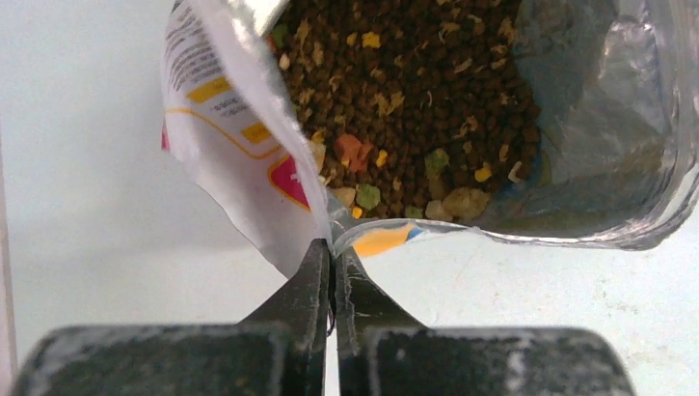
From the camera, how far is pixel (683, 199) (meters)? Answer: 0.136
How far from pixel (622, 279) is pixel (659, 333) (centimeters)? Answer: 4.6
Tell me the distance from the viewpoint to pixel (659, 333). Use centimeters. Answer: 31.0
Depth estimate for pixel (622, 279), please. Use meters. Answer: 0.318
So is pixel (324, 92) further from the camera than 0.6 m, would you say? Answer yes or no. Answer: No.
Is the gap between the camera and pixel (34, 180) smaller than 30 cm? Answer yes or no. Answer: No.
